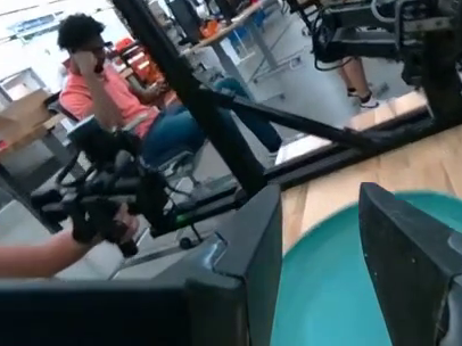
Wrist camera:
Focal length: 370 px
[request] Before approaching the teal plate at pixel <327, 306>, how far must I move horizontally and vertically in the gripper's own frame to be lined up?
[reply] right 3.4 centimetres and down 25.0 centimetres
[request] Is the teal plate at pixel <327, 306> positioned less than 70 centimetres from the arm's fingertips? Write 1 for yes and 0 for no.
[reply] 1
